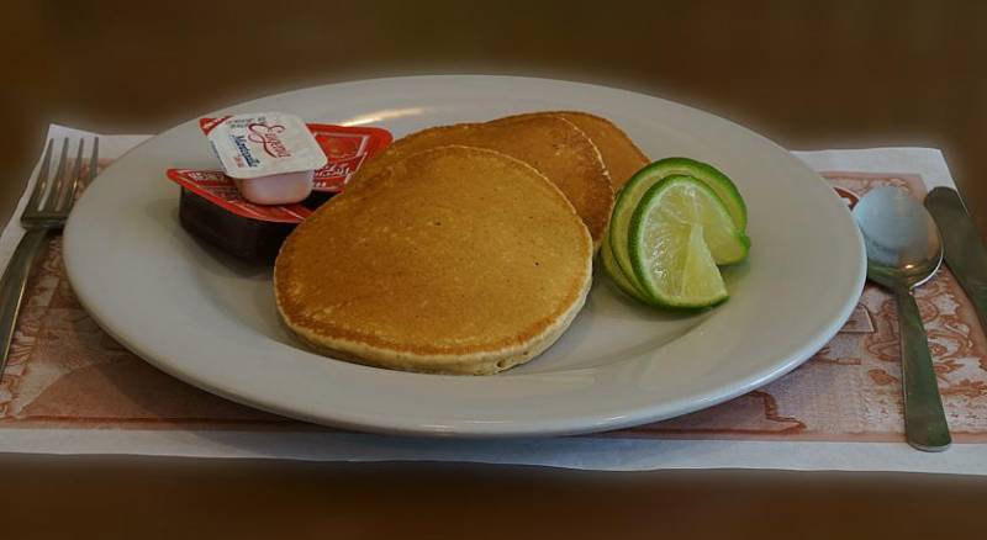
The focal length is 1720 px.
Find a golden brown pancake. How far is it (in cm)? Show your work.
Location: (437, 266)
Endpoints: (274, 289), (590, 244)
Apparent span = √((590 - 274)² + (289 - 244)²) = 319 px
True span ≈ 11.0 cm
Depth = focal length · true span / apparent span = 1720 · 11.0 / 319 = 59.3 cm
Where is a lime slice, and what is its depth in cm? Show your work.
Location: (653, 179)
Endpoints: (611, 225), (727, 176)
Apparent span = √((727 - 611)² + (225 - 176)²) = 126 px
True span ≈ 4.7 cm
Depth = focal length · true span / apparent span = 1720 · 4.7 / 126 = 64.2 cm
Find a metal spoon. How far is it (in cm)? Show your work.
Location: (903, 271)
Endpoints: (888, 188), (930, 449)
Apparent span = √((930 - 888)² + (449 - 188)²) = 264 px
True span ≈ 10.1 cm
Depth = focal length · true span / apparent span = 1720 · 10.1 / 264 = 65.8 cm
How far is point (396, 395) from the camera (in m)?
0.54
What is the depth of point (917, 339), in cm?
61.3
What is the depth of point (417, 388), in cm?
54.9
